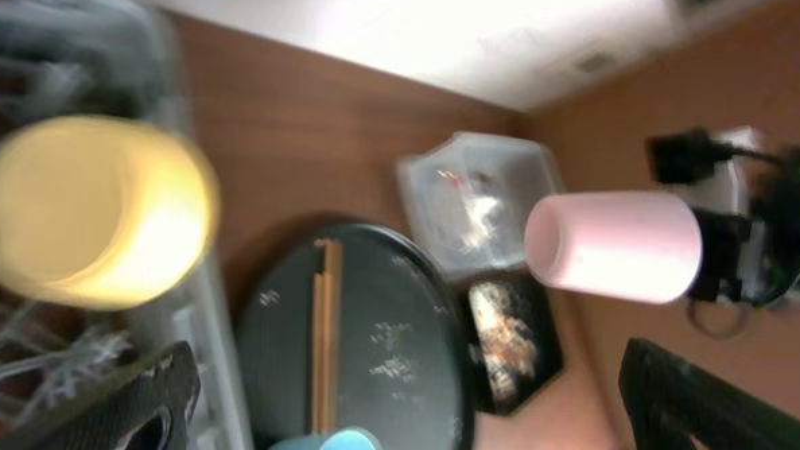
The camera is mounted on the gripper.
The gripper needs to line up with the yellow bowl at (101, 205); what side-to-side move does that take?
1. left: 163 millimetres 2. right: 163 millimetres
1
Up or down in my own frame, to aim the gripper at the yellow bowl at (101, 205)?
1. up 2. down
2
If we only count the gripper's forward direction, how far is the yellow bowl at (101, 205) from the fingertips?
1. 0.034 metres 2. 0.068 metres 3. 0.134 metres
3
